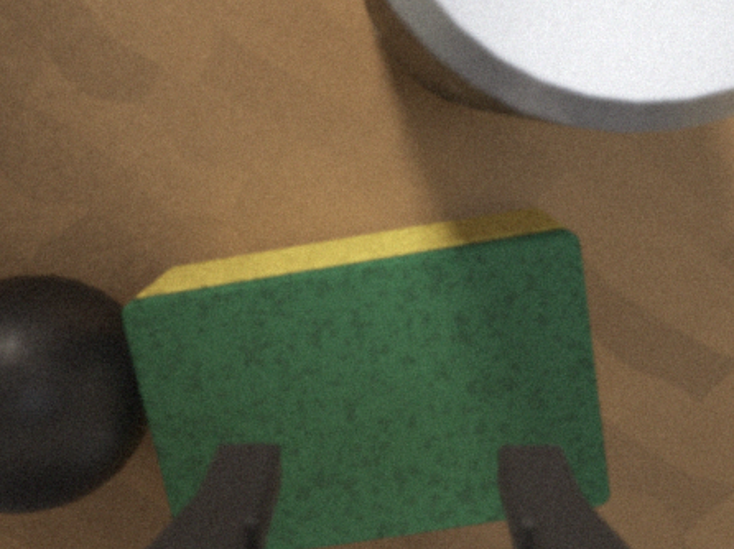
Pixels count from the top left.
Operator: Find the depth of the ball located at 23,395. Measure in centimetres.
Robot: 15.7
Operator: The sponge located at 376,372 — depth? Measure in centimetres.
Robot: 17.1
Operator: closer to camera: pixel 459,40 or pixel 614,449?
Robot: pixel 459,40
Operator: Tell me how far into the scene pixel 698,321 sits, measured from the camera. Measure in centimetres.
Robot: 20.6
Operator: When you look at this photo, can you tell me which of the two, pixel 538,257 or pixel 627,22, is positioned farther away from the camera that took it?
Robot: pixel 538,257
